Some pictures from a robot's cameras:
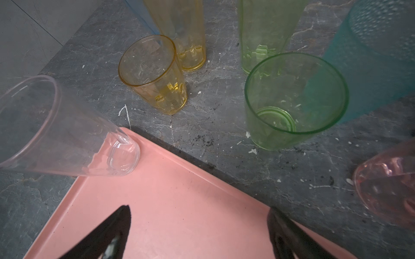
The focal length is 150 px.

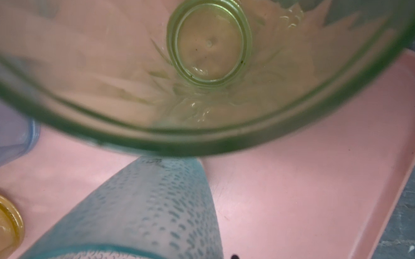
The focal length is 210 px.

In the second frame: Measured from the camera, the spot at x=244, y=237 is 18 centimeters away.
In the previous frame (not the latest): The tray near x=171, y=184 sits 21 centimeters from the camera.
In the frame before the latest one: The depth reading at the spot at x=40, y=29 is 45 centimeters.
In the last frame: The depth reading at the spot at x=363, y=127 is 16 centimeters.
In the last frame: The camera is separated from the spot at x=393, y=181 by 17 centimeters.
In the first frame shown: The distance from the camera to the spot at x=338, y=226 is 16 centimeters.
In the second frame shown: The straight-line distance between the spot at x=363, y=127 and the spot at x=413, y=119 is 4 centimeters.
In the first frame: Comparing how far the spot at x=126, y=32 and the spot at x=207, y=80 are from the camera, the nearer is the spot at x=207, y=80.
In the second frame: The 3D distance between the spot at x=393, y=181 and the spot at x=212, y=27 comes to 19 centimeters.
